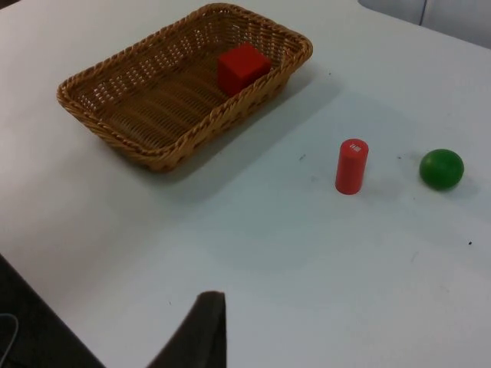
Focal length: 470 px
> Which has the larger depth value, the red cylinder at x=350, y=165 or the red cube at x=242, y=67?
The red cube is further.
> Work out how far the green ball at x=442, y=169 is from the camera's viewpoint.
49 centimeters or so.
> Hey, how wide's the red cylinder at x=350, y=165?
Probably around 3 centimeters.
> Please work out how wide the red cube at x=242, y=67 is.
The red cube at x=242, y=67: about 7 centimeters.
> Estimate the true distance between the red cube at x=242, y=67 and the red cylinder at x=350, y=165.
Approximately 19 centimeters.
